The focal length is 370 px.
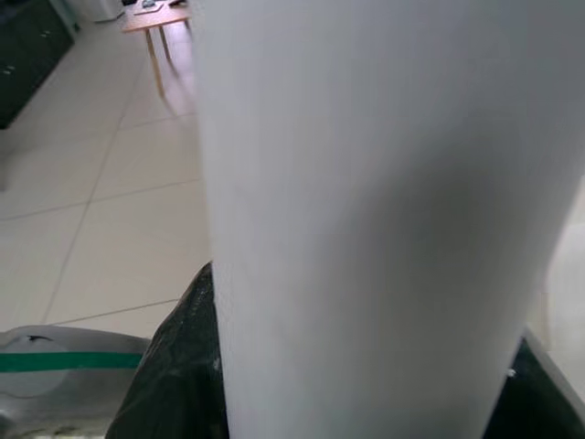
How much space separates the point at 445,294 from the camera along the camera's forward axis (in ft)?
0.17

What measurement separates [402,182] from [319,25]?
0.073 feet

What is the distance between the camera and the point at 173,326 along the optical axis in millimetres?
66

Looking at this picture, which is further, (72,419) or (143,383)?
(72,419)

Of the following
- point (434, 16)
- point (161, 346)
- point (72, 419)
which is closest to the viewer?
point (434, 16)

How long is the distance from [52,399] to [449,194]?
0.951 ft

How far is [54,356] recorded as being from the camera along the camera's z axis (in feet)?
0.82

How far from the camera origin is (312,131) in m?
0.05

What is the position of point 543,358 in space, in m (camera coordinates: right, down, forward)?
(0.042, 0.025, 0.062)

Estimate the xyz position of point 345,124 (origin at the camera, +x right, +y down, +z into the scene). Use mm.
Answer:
(7, -11, 47)

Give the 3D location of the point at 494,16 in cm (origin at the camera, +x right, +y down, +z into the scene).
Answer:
(2.3, -2.3, 4.3)

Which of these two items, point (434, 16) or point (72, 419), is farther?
point (72, 419)

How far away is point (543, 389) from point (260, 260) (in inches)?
2.02

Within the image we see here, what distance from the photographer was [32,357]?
24.3cm

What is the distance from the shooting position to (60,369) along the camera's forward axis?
0.815 feet

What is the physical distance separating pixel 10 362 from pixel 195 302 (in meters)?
0.24

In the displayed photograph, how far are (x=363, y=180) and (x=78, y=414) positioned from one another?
0.970 ft

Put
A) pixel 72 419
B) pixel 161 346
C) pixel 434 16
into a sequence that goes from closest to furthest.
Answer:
pixel 434 16 → pixel 161 346 → pixel 72 419

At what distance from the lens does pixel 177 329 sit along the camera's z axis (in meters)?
0.07

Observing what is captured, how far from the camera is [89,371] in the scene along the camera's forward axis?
0.853 ft

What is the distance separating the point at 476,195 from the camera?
49 mm

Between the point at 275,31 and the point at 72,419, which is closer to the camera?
the point at 275,31

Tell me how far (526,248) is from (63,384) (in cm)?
29.1
